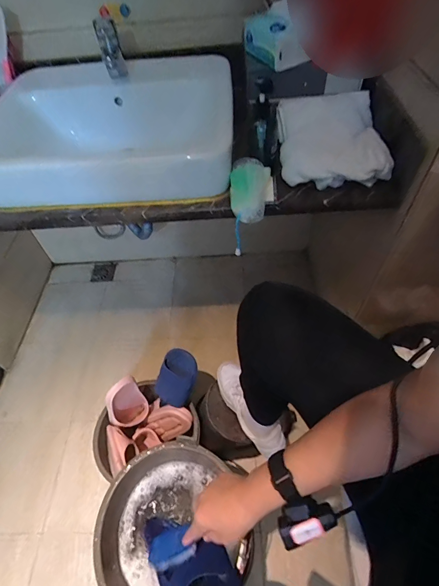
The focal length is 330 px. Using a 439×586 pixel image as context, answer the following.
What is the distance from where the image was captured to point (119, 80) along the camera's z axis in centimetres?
78.0

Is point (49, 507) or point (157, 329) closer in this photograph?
point (49, 507)

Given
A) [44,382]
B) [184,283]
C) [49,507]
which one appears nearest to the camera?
[49,507]

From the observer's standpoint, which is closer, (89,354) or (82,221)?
(82,221)

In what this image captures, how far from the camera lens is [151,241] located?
1459 mm

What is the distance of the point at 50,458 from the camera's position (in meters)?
1.011

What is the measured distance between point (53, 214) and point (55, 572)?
0.885 meters

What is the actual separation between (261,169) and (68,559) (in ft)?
3.470

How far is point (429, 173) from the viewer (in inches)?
22.71

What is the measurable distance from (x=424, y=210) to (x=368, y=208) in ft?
0.332

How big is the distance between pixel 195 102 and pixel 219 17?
267mm

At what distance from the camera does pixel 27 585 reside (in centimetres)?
82.5

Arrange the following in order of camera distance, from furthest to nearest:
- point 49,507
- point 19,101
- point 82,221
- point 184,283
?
point 184,283
point 49,507
point 19,101
point 82,221

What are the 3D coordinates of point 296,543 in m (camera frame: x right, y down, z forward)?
(0.091, 0.297, 0.390)

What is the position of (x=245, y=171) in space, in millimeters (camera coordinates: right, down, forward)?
(49, -232, 629)

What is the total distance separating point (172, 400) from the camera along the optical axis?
833mm

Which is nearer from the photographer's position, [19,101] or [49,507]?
[19,101]

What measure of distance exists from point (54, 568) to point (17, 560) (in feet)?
0.359

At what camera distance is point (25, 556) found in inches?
33.84

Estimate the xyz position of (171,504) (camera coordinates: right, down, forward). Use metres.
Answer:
(-0.099, 0.437, 0.681)

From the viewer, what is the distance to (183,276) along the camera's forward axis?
1357 mm

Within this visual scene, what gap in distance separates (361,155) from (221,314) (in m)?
0.833

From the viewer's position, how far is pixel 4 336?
3.765ft
